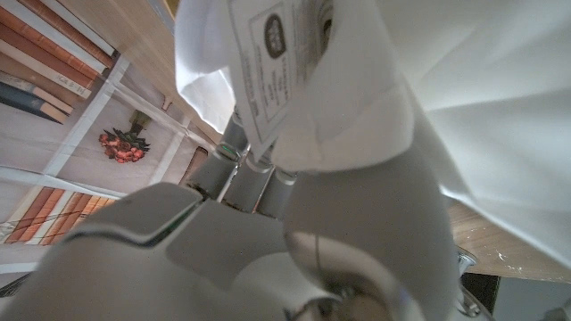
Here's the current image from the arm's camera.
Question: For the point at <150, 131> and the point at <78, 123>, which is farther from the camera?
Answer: The point at <150, 131>

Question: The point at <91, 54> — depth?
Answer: 34.7 cm

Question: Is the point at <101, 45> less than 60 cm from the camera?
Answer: Yes

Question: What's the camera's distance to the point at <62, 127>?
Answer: 34.7 cm

